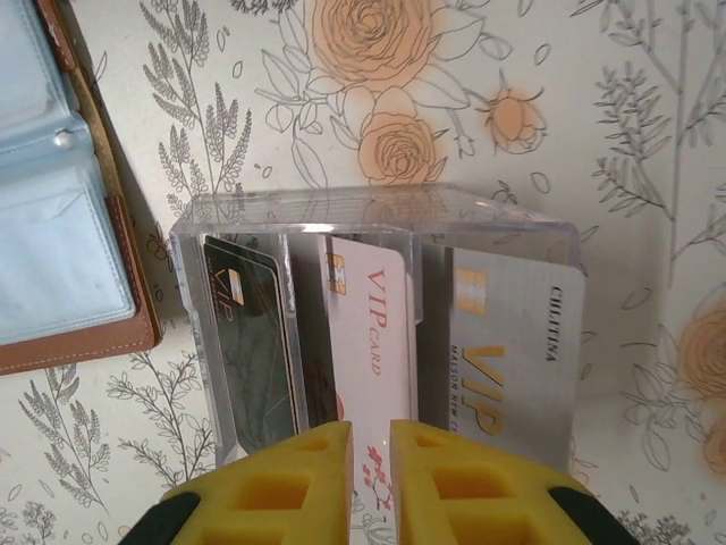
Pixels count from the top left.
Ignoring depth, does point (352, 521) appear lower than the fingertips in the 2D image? yes
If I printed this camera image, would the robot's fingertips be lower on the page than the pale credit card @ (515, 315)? yes
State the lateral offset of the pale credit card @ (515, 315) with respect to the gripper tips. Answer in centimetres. 3.4 centimetres to the right
